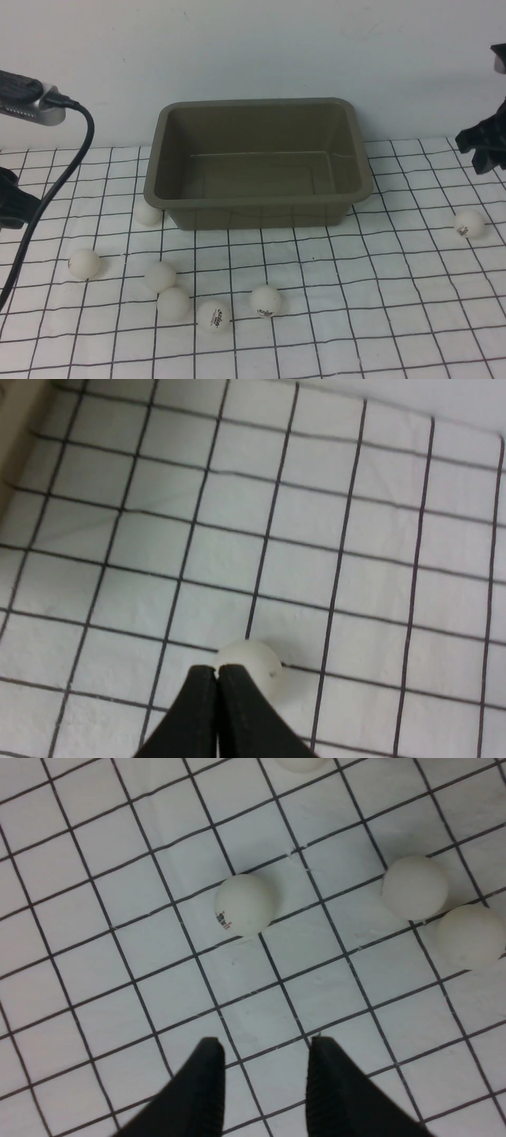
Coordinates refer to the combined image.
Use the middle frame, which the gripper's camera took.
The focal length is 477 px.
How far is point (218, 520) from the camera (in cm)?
24.1
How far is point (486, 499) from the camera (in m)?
0.246
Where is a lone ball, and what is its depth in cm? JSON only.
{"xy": [260, 662], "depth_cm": 24.2}
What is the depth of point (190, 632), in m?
0.241
